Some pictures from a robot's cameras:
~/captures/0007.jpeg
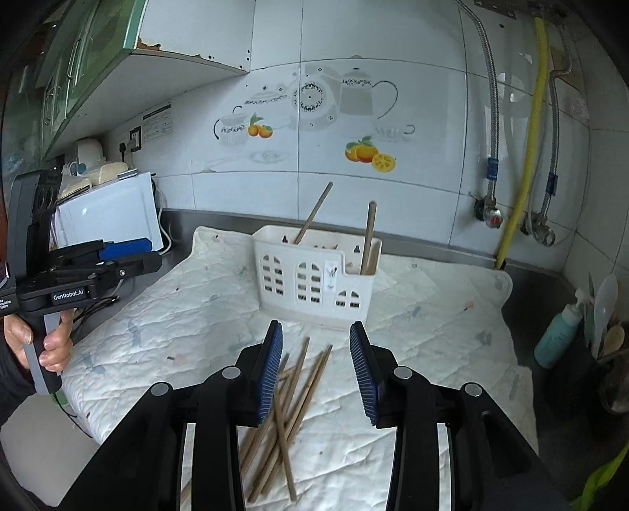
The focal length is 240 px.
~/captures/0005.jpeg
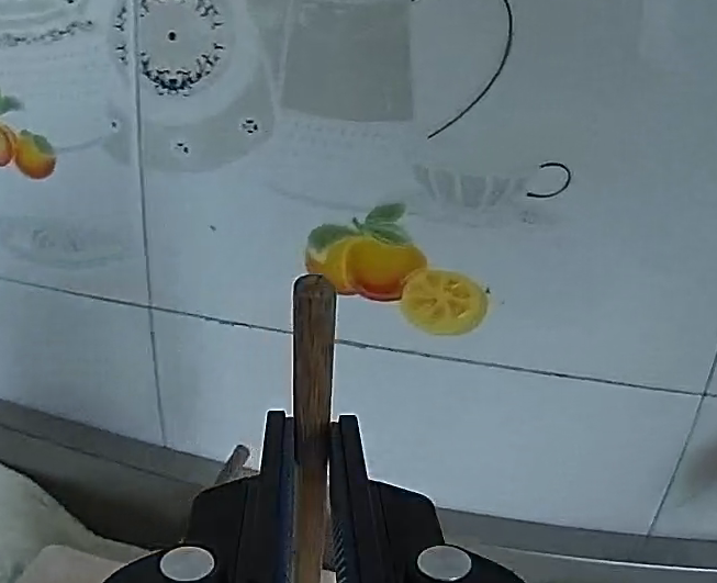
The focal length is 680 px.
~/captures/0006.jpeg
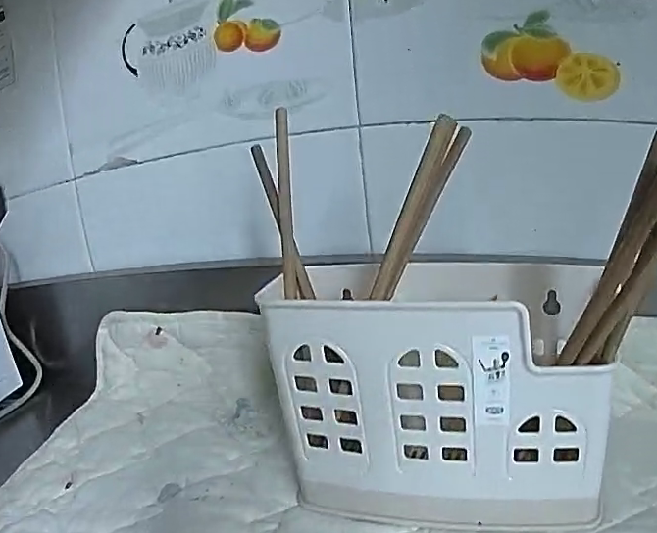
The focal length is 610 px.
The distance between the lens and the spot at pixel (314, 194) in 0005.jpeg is 34.6 cm.
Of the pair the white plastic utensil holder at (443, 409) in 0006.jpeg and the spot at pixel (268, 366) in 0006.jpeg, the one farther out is the spot at pixel (268, 366) in 0006.jpeg.
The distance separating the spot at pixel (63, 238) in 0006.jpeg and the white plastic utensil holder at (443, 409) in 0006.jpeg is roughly 51.9 cm.
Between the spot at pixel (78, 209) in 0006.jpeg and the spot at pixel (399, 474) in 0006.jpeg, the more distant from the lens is the spot at pixel (78, 209) in 0006.jpeg.
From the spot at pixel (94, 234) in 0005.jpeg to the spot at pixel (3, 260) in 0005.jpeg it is 8.7 cm.
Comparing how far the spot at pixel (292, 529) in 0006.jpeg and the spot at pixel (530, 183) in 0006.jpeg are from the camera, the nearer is the spot at pixel (292, 529) in 0006.jpeg.
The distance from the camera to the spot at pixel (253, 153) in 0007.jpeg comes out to 49.5 cm.
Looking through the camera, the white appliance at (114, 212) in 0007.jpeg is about 45.5 cm away.
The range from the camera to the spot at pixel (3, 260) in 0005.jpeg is 41.6 cm.
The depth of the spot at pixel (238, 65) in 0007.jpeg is 35.9 cm.
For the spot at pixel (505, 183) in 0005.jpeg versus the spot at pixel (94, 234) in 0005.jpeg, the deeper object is the spot at pixel (94, 234) in 0005.jpeg.
